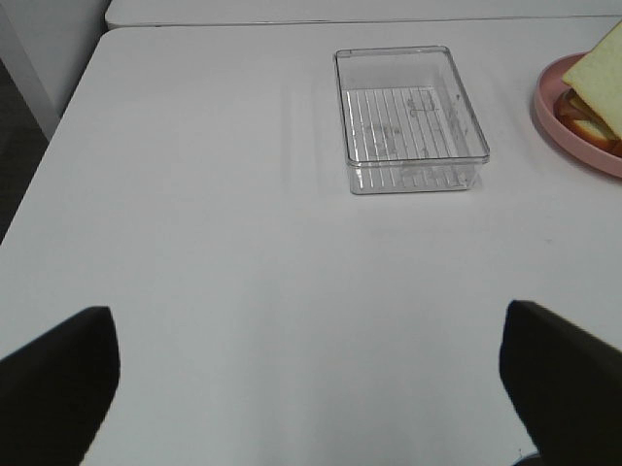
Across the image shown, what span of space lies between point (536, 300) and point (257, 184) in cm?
27.8

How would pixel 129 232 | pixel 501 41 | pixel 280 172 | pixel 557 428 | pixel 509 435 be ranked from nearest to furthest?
pixel 557 428 → pixel 509 435 → pixel 129 232 → pixel 280 172 → pixel 501 41

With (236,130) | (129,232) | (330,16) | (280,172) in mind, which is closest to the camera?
(129,232)

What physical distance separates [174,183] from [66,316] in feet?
0.527

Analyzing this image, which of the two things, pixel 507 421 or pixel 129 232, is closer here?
pixel 507 421

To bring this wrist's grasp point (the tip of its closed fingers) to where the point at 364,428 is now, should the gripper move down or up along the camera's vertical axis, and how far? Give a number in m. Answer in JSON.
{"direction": "down", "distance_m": 0.120}

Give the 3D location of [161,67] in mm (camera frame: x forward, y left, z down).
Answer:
(626, 191, -187)

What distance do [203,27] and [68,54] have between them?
183 millimetres

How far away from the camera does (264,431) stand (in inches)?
13.27

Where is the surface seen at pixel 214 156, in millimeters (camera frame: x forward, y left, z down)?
(518, 102, -59)

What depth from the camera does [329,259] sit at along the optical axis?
431 mm

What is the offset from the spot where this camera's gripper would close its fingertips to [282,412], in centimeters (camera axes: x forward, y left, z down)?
(22.5, 1.9, 11.2)

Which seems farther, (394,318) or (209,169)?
(209,169)

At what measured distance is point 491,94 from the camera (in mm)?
583

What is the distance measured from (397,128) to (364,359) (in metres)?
0.278

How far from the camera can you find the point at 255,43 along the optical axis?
2.169 feet

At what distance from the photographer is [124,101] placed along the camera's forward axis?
22.89 inches

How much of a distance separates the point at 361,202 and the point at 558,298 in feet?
0.624

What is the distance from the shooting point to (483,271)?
0.421 m

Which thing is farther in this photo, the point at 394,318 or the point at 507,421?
the point at 394,318

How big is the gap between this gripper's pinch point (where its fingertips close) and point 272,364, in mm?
263

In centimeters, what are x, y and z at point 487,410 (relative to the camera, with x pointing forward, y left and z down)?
(34.6, -12.7, 14.2)

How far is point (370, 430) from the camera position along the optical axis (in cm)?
33.7

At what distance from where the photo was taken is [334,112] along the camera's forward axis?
56.6cm

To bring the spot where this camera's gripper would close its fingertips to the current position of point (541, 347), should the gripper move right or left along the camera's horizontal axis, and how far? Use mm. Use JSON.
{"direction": "right", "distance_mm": 50}

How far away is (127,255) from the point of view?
0.436 metres

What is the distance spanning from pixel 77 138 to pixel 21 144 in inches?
49.93
